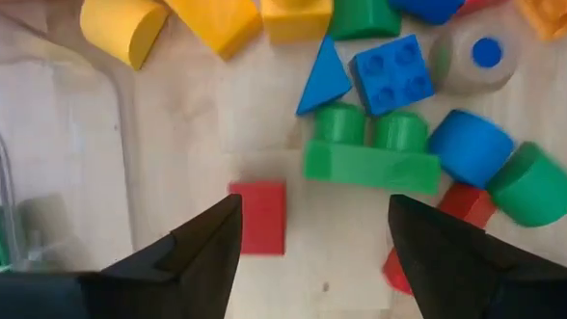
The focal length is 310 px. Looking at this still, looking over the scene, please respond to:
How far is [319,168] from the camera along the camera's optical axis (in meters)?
0.147

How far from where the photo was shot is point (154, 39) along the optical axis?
0.176 meters

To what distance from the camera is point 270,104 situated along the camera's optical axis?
178 mm

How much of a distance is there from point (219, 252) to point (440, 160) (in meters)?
0.128

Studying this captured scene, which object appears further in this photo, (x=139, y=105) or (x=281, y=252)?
(x=139, y=105)

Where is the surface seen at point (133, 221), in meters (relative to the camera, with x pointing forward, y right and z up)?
(0.188, -0.090, -0.037)

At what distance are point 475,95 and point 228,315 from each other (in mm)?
193

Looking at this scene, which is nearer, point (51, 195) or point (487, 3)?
point (487, 3)

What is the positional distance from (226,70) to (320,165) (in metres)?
0.079

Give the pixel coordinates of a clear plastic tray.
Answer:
(56, 175)

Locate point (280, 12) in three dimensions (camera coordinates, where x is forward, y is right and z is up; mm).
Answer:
(133, -1, 63)

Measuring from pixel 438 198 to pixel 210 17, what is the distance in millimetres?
155

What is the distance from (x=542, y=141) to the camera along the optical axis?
17.2cm

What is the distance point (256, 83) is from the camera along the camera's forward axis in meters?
0.178

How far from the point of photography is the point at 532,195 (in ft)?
0.512

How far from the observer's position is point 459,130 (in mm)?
156

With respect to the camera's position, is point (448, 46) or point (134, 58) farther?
point (134, 58)

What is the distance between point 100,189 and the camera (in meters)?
0.187
